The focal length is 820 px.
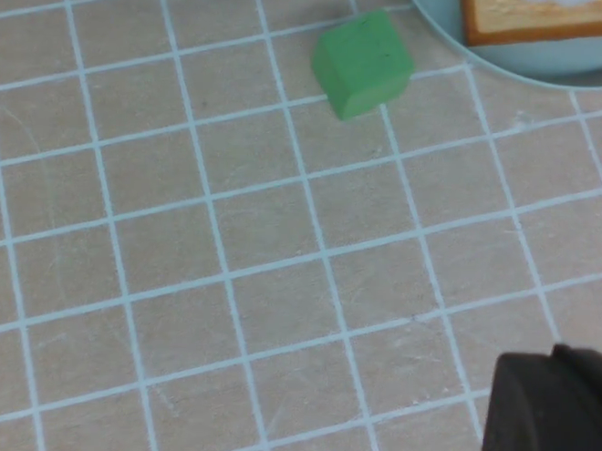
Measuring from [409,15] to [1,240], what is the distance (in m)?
0.239

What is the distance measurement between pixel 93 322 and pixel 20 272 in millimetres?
43

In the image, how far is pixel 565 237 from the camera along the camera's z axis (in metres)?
0.418

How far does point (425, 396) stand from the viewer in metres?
0.392

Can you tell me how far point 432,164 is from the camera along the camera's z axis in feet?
1.379

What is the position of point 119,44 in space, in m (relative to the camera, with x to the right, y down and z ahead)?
(-0.094, -0.094, 0.417)

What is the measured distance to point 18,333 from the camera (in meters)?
0.377

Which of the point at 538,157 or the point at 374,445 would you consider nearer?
the point at 374,445

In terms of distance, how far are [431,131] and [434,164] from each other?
0.058ft

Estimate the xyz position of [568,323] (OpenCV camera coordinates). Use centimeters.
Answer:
(12.7, 4.7, 40.8)

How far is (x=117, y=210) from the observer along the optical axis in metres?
0.396

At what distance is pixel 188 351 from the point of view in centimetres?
38.4

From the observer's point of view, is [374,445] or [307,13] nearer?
[374,445]

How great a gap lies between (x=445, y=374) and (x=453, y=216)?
0.077 m

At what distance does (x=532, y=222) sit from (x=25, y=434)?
0.262 meters

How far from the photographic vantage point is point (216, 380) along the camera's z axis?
1.254ft

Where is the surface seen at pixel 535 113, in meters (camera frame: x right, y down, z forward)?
(0.119, -0.057, 0.433)

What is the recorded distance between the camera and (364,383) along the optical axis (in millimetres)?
390

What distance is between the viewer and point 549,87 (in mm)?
415

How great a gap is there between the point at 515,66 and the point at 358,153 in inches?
3.76
